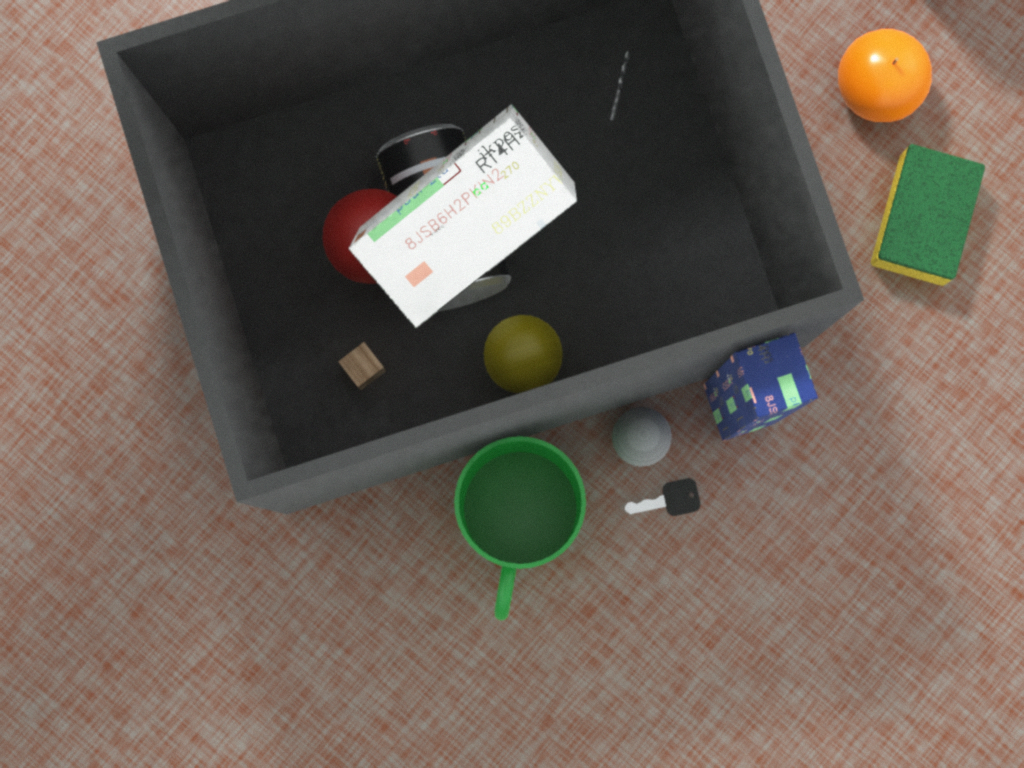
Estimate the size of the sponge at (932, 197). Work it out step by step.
Actual span: about 9.2 cm
Endpoints: (911, 276), (945, 153)
Span in pixels = sqrt((945 - 911)^2 + (276 - 153)^2) = 128 px
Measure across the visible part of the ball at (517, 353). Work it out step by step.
Actual span: about 5.5 cm
Endpoints: (485, 365), (559, 340)
Span in pixels = sqrt((559 - 485)^2 + (365 - 340)^2) = 78 px
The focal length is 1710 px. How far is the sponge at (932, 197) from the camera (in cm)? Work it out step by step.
Distance = focal length * actual span / span in pixels = 1710 * 9.2 / 128 = 122.9 cm
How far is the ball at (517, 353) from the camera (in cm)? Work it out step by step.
Distance = focal length * actual span / span in pixels = 1710 * 5.5 / 78 = 120.6 cm
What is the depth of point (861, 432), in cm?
125.3
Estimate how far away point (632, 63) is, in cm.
128.1
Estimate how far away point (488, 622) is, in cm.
123.9
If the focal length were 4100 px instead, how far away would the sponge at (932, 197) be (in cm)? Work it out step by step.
Distance = focal length * actual span / span in pixels = 4100 * 9.2 / 128 = 294.7 cm
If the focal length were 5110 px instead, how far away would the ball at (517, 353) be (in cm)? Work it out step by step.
Distance = focal length * actual span / span in pixels = 5110 * 5.5 / 78 = 360.3 cm
